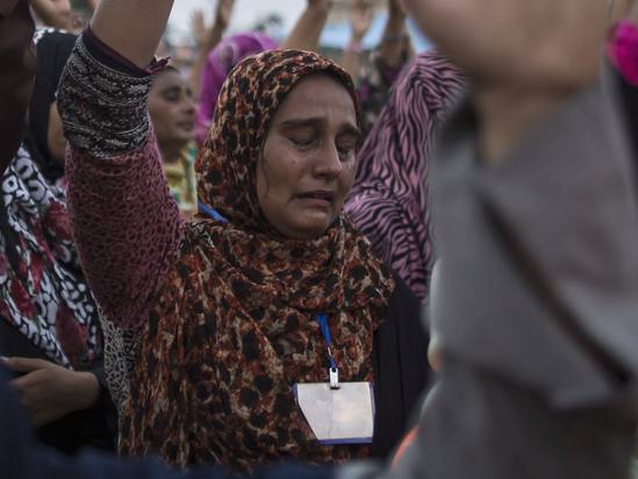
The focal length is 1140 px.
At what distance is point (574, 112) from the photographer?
0.91m

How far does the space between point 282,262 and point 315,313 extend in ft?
0.51

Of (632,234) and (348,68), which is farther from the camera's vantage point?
(348,68)

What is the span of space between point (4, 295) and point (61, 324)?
196 millimetres

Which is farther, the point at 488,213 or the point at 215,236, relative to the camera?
the point at 215,236

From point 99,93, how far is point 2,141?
0.21 metres

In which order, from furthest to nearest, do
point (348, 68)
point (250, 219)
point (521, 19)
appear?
point (348, 68)
point (250, 219)
point (521, 19)

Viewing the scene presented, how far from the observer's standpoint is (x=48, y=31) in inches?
154

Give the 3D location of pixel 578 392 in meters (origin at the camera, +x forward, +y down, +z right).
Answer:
(0.90, 0.11, 0.19)

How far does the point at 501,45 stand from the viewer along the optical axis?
3.00 feet

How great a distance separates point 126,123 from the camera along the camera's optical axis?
2168mm

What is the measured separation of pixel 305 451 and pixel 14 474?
1318 mm

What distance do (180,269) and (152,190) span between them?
0.74ft

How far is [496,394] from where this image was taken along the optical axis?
959mm

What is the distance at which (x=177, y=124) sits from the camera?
524cm

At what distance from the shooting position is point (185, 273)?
97.7 inches

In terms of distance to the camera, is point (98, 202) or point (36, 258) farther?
point (36, 258)

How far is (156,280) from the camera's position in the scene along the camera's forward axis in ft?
8.22

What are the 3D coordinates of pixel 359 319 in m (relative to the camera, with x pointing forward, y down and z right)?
(2.54, 0.17, 0.08)

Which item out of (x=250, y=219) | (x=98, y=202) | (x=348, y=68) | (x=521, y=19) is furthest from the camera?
(x=348, y=68)

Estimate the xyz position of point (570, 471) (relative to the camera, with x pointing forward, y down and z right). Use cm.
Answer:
(96, 18, 20)

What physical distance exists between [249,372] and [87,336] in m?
0.86

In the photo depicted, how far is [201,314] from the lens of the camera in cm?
240
